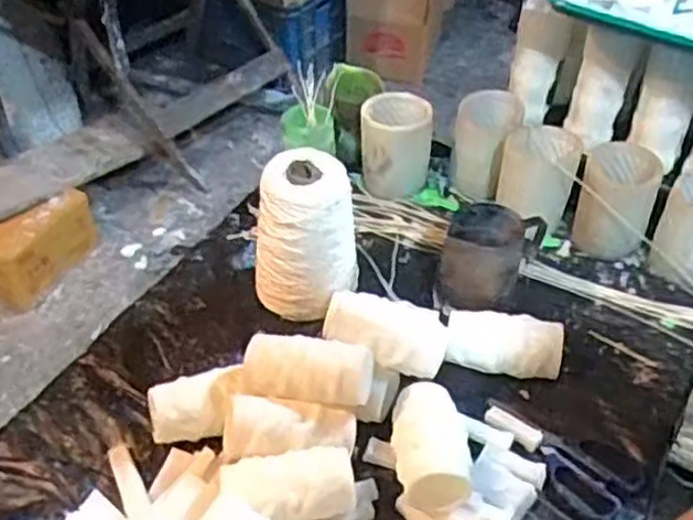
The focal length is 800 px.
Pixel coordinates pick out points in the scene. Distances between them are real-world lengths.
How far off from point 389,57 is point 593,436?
7.133 ft

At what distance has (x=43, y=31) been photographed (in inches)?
97.12

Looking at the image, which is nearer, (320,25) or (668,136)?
(668,136)

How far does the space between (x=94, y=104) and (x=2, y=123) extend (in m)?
0.419

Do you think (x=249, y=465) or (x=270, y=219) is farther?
(x=270, y=219)

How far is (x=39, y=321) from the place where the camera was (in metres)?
2.042

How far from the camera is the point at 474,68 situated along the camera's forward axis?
2.820 m

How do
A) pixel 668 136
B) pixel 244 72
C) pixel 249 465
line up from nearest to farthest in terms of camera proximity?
pixel 249 465, pixel 668 136, pixel 244 72

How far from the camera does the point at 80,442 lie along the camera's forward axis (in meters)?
0.817

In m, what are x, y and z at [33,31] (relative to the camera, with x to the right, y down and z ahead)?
(-0.952, -0.696, 2.435)

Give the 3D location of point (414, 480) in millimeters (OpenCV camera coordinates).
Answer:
(62, 201, 723)

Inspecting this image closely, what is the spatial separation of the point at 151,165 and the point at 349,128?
1477 mm

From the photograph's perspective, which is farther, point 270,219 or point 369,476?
point 270,219

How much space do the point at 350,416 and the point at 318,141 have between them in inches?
16.42

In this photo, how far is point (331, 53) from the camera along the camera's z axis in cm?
288.6

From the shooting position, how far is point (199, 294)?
96.7cm

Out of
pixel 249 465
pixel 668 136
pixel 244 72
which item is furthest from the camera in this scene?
pixel 244 72

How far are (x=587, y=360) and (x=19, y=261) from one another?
1.576m

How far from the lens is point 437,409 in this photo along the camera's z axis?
797 mm

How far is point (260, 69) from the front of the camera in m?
2.692

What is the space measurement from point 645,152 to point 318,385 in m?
0.491

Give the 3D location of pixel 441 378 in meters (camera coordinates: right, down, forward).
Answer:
(0.100, 0.125, 0.842)

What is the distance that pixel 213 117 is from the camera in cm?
270.8
